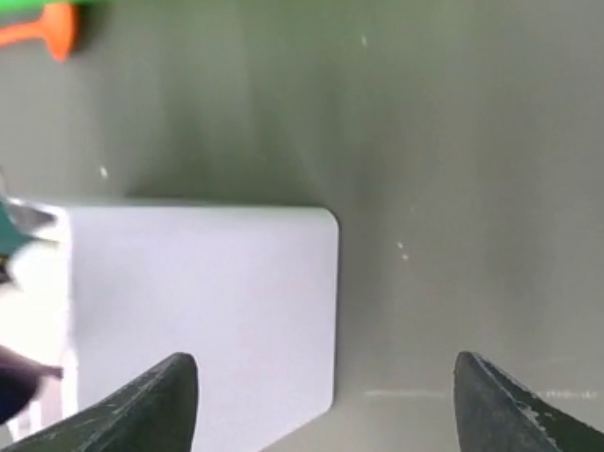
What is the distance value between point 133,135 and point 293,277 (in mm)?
145

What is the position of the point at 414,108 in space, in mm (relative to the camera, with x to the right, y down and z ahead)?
(44, -45, 253)

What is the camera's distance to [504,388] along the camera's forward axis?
0.112 meters

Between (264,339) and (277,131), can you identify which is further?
(277,131)

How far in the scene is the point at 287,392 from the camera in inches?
9.72

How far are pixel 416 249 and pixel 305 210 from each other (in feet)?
0.157

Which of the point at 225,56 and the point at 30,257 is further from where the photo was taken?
the point at 225,56

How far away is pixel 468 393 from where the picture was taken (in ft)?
0.421

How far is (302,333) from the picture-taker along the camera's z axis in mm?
252

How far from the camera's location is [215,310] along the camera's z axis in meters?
0.208

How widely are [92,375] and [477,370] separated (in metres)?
0.100

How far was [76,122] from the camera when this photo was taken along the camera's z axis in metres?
0.369

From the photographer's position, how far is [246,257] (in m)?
0.220

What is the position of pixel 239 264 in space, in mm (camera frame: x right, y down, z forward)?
(-21, 13, 218)

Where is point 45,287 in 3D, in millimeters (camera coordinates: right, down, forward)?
(-67, 16, 171)

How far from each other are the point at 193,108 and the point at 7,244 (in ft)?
0.485

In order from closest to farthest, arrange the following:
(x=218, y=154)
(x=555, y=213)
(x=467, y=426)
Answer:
(x=467, y=426) < (x=555, y=213) < (x=218, y=154)

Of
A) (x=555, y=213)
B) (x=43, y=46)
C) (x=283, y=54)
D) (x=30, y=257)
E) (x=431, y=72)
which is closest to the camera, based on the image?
(x=30, y=257)

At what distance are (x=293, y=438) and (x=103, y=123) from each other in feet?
0.638

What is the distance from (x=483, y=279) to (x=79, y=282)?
146mm

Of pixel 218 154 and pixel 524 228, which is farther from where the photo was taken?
pixel 218 154

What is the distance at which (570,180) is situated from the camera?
0.721 ft

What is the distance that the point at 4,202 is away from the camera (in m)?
0.202
